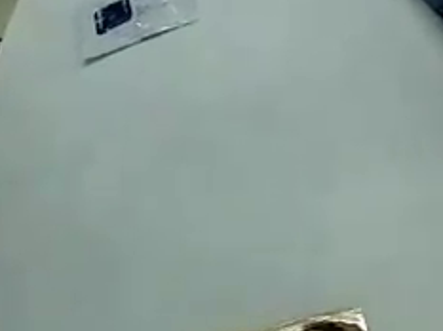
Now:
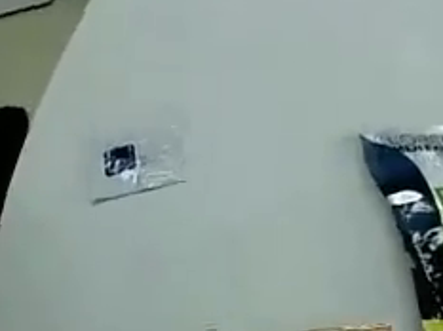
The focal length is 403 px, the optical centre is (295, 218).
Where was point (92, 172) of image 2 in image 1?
[80, 35]
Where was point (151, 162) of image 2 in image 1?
[152, 10]
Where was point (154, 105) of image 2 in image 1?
out of view
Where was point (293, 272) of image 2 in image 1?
[345, 103]
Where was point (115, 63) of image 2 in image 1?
out of view
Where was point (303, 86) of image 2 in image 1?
out of view
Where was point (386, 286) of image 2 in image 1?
out of view
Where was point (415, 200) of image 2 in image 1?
out of view
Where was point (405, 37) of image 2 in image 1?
out of view
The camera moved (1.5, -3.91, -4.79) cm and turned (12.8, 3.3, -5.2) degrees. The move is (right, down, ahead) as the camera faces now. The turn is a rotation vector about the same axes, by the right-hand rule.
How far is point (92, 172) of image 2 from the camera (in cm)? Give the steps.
Match in image 1: (80, 35)
Lens distortion: too large to triangulate
Depth by eye: about 24.7 cm
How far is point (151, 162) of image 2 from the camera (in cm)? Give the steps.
Match in image 1: (152, 10)
Lens distortion: too large to triangulate
Depth by eye: about 25.5 cm
